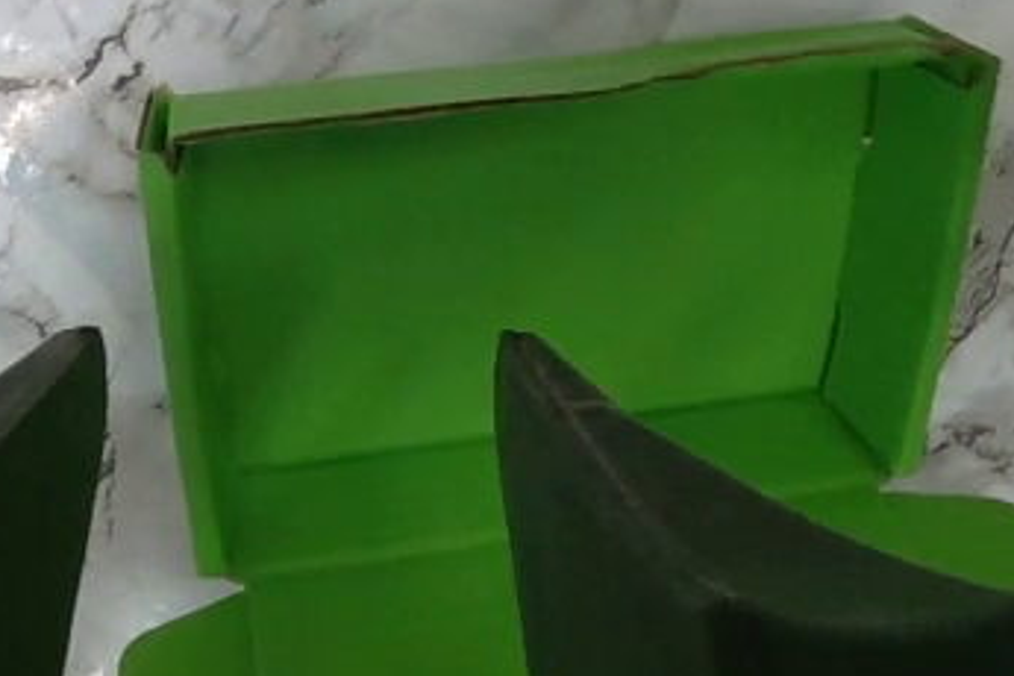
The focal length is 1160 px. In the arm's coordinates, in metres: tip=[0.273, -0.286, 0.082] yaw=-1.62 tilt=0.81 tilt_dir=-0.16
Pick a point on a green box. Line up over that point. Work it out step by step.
Green box: at (727, 224)
Spot straight below the gripper: (272, 290)
Error right in the picture ≈ 0.085 m
Error up in the picture ≈ 0.011 m
Picture right, in the arm's axes = (cos(yaw), sin(yaw)) = (cos(-1.62), sin(-1.62)) = (-0.049, -0.999)
Picture up, in the arm's axes = (-sin(yaw), cos(yaw)) = (0.999, -0.049)
Move = error right · picture right + error up · picture up = 0.085 · (-0.049, -0.999) + 0.011 · (0.999, -0.049) = (0.007, -0.085) m
Goal = tip + move = (0.273, -0.286) + (0.007, -0.085) = (0.280, -0.371) m
Distance to move = √(0.007² + (-0.085)²) = 0.085 m
Lined up before moving (within 0.02 m)? 0.085 ≥ 0.02, so no
